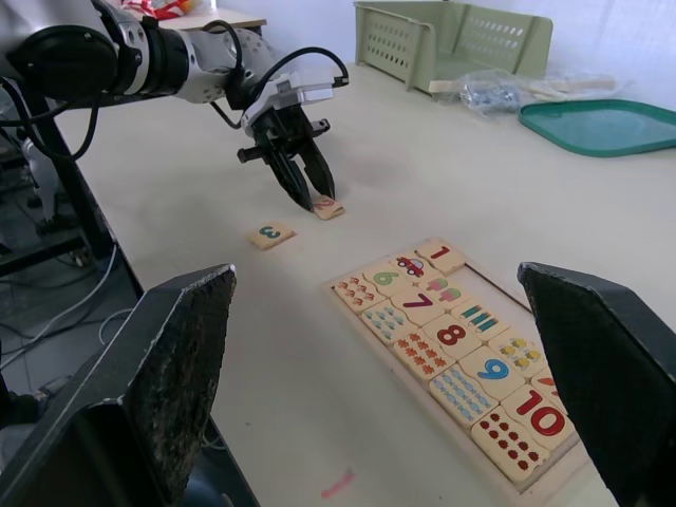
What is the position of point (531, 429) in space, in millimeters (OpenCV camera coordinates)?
(112, 103, 235)

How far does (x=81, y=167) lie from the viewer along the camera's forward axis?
0.508m

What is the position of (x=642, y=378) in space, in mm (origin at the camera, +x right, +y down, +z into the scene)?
(47, 19, 62)

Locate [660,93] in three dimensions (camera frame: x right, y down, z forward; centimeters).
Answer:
(56.0, -27.2, 70.2)

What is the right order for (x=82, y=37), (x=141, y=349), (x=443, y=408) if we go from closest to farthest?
(x=141, y=349), (x=443, y=408), (x=82, y=37)

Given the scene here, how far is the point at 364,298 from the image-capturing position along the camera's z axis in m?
0.322

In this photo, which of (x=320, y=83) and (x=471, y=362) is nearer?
(x=471, y=362)

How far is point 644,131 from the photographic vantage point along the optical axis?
585 mm

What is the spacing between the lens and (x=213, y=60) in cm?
39.5

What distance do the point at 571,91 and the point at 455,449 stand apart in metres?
0.687

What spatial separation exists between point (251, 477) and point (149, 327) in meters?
0.190

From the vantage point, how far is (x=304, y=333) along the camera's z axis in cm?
29.8

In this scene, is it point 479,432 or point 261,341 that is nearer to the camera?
point 479,432

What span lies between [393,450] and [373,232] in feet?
0.685

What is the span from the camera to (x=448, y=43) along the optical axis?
923 millimetres

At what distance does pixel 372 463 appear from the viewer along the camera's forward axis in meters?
0.225

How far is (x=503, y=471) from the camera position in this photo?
0.718 feet

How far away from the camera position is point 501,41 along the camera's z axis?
802 millimetres

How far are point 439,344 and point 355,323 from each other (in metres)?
0.062

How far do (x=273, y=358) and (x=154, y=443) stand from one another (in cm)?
22.6

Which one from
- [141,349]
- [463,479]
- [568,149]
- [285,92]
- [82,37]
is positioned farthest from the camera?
[568,149]

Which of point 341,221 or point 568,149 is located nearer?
point 341,221

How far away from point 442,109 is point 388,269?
41.5 centimetres
